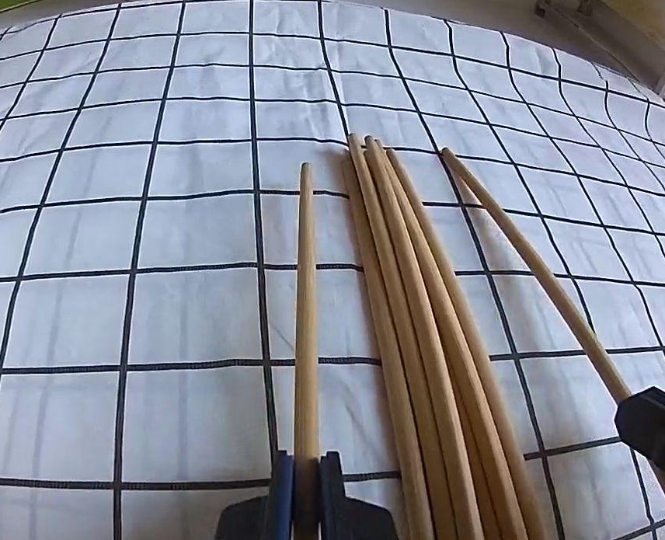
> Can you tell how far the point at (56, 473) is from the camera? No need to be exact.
0.11 meters
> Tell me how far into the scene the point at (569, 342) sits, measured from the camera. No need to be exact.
0.18 meters
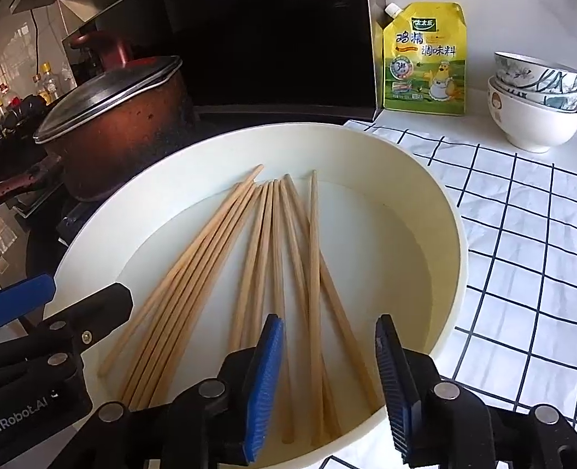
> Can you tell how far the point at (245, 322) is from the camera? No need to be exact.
0.22 meters
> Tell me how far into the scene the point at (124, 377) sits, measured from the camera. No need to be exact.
0.20 meters
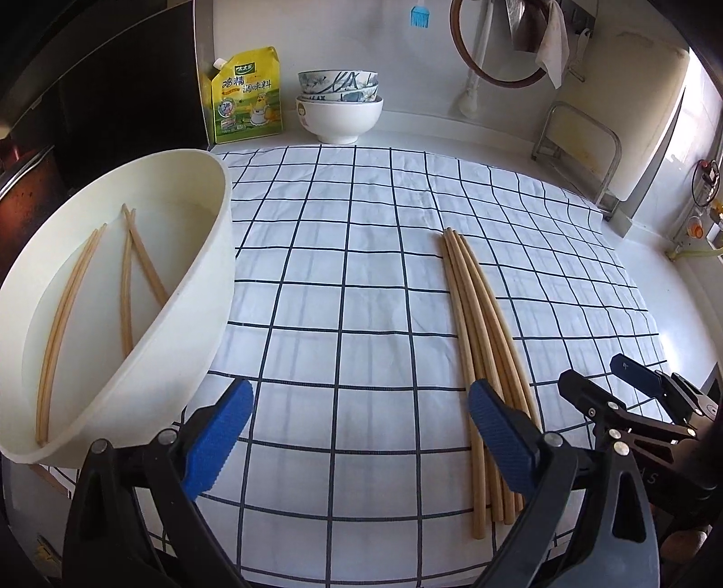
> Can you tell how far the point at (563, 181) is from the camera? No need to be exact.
0.40 meters
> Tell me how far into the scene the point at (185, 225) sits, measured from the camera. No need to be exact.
0.20 meters
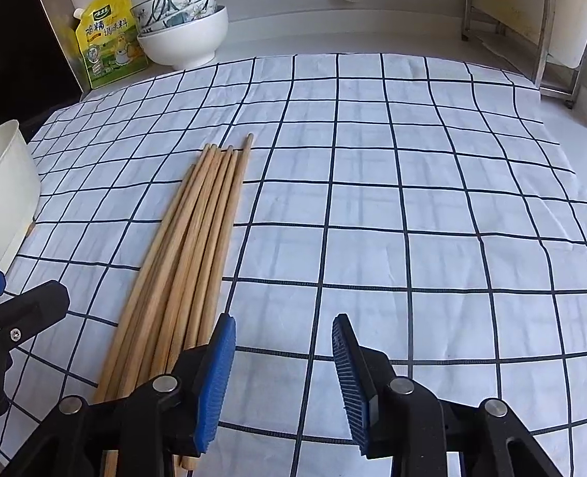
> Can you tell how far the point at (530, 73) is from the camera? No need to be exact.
0.27 meters
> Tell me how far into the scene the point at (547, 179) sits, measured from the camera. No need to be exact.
0.19 meters
